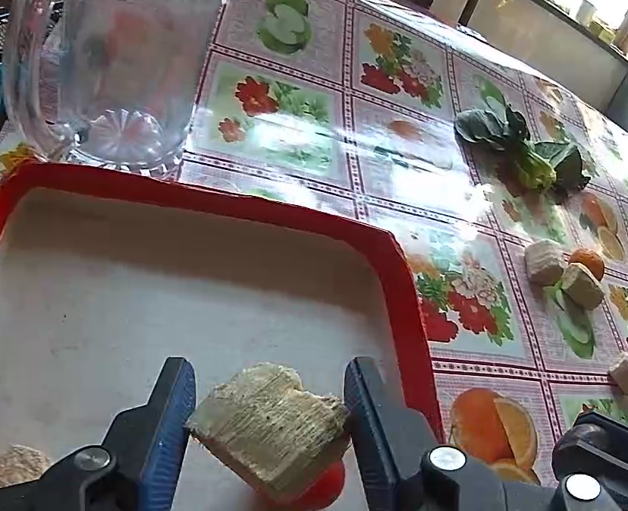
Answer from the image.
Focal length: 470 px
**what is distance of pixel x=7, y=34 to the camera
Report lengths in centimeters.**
Around 13.6 centimeters.

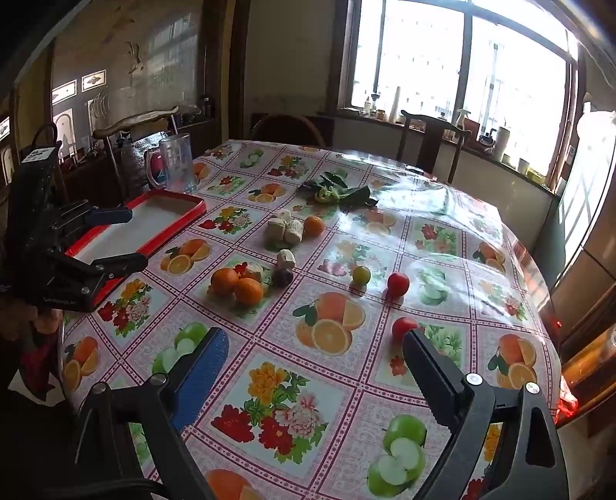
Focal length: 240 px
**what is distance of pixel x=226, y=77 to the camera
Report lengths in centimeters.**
Around 134.0 centimeters.

